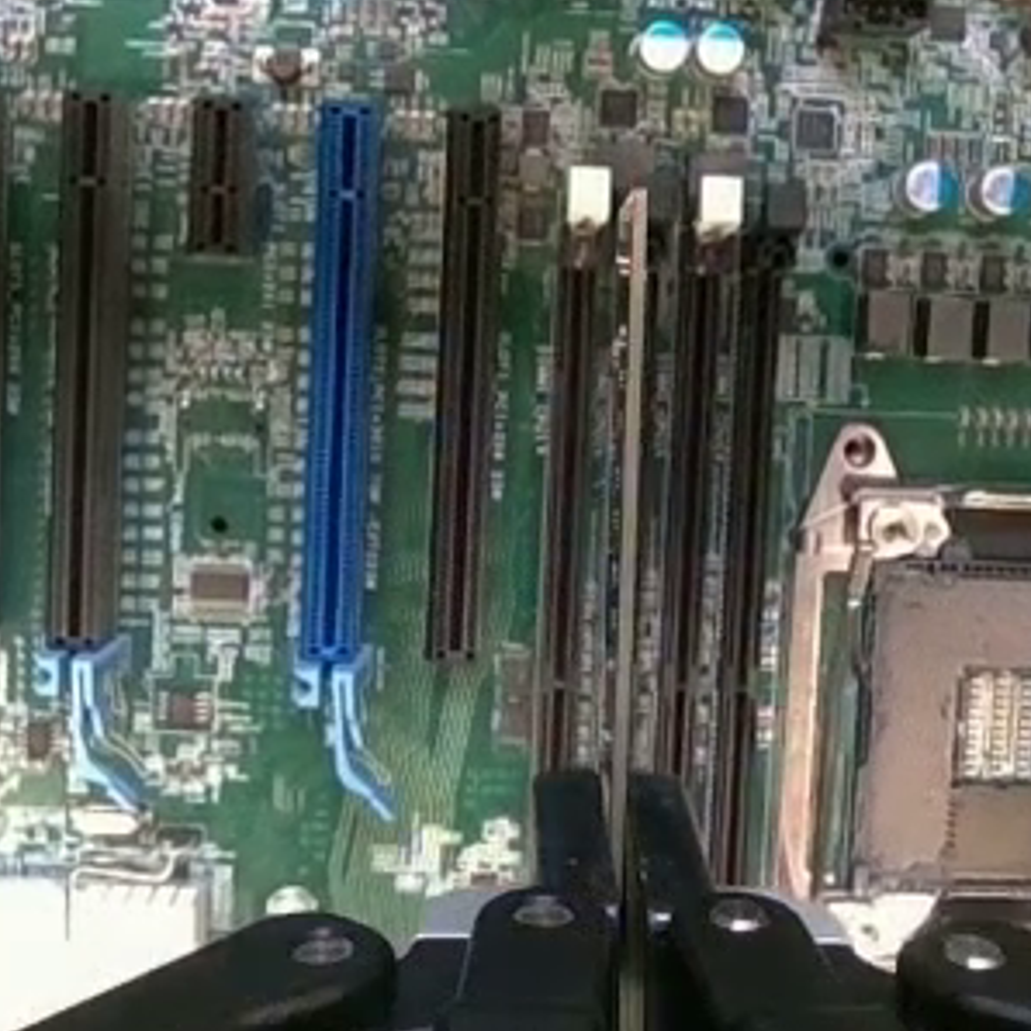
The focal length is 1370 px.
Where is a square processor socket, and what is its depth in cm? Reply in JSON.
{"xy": [1005, 679], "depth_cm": 23.4}
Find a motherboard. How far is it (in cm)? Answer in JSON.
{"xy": [306, 351], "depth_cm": 22.8}
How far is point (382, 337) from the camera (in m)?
0.228
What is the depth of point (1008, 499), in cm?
23.1
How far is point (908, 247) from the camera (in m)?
0.231
